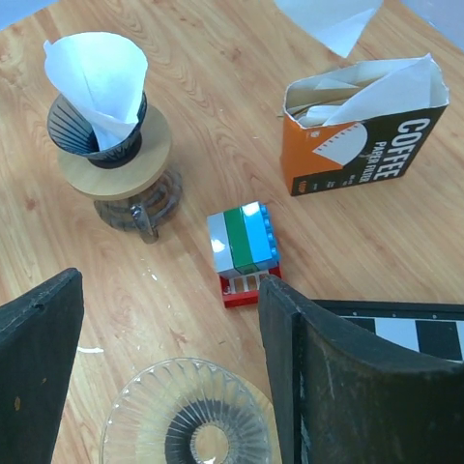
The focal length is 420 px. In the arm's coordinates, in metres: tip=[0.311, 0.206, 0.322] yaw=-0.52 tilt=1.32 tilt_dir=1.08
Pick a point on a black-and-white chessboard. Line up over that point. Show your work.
Black-and-white chessboard: pixel (456, 333)
Going straight down, the gripper lands at: (214, 373)
Error right in the picture ≈ 0.223 m
Error up in the picture ≈ 0.027 m
Picture right, in the arm's axes = (cos(yaw), sin(yaw)) = (cos(-0.52), sin(-0.52)) = (0.868, -0.497)
Picture up, in the arm's axes = (-sin(yaw), cos(yaw)) = (0.497, 0.868)
Move = error right · picture right + error up · picture up = 0.223 · (0.868, -0.497) + 0.027 · (0.497, 0.868) = (0.207, -0.087) m
Goal = tip + move = (0.311, 0.206) + (0.207, -0.087) = (0.518, 0.119) m
Distance to move = √(0.207² + (-0.087)²) = 0.225 m
Lined up to begin with (within 0.02 m)? 0.225 ≥ 0.02, so no
